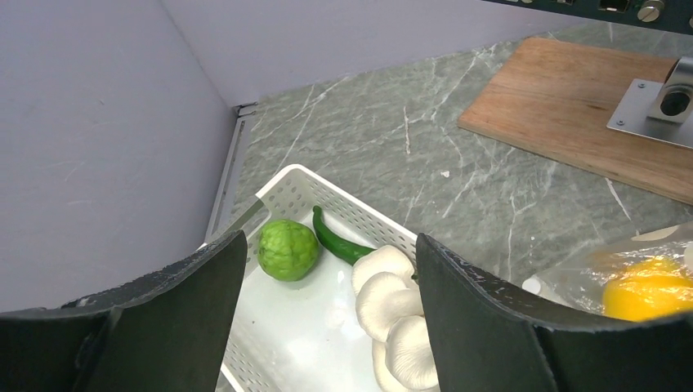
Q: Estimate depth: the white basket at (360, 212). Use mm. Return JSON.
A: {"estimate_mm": 391}
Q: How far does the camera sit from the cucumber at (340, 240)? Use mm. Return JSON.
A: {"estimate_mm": 427}
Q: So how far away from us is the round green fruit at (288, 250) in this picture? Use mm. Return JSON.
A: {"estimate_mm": 397}
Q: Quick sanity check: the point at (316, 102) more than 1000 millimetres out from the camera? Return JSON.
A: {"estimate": false}
